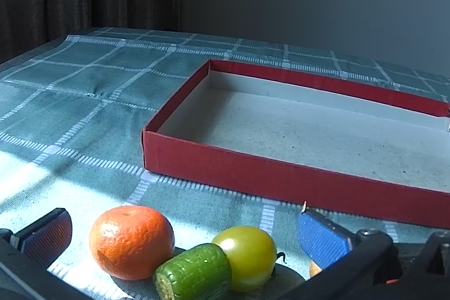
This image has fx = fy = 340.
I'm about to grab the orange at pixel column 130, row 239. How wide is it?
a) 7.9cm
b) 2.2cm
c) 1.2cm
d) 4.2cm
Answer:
d
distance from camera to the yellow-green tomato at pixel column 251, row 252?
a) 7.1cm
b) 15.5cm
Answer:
b
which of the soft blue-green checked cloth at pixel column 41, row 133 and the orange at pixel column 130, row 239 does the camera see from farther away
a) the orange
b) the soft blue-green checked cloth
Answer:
b
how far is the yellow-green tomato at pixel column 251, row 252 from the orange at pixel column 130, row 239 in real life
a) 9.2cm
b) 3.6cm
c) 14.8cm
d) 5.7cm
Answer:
d
